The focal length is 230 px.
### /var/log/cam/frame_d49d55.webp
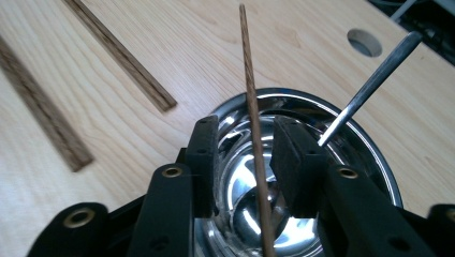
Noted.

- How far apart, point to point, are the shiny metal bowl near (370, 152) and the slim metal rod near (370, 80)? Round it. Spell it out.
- two inches
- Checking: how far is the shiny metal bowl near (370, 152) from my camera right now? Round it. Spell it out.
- six inches
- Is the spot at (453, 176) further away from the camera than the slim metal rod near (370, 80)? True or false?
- true
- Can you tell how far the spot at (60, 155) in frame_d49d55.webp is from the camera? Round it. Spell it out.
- seven inches
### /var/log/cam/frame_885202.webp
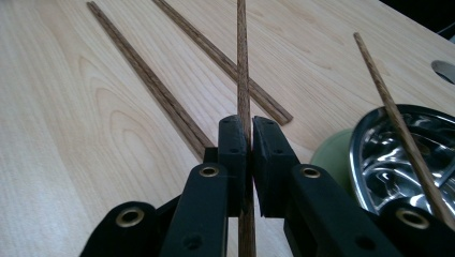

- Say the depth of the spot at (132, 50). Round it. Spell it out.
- nine inches
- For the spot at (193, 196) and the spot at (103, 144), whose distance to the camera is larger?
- the spot at (103, 144)
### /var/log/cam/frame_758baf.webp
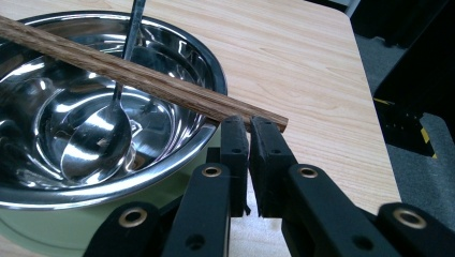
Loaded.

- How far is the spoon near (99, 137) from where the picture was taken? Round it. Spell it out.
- five inches
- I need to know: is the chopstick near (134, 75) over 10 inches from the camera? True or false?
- false
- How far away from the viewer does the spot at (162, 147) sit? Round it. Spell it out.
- six inches
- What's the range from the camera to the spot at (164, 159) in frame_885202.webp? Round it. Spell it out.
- seven inches
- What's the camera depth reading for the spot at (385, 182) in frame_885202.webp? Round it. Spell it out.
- seven inches
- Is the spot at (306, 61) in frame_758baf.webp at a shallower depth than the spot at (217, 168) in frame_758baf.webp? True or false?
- false
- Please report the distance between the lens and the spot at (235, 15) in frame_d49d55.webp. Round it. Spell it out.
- eleven inches
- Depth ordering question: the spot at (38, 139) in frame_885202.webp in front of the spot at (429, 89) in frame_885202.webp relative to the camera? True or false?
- true
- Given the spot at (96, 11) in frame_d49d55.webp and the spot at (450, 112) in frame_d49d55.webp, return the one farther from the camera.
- the spot at (450, 112) in frame_d49d55.webp
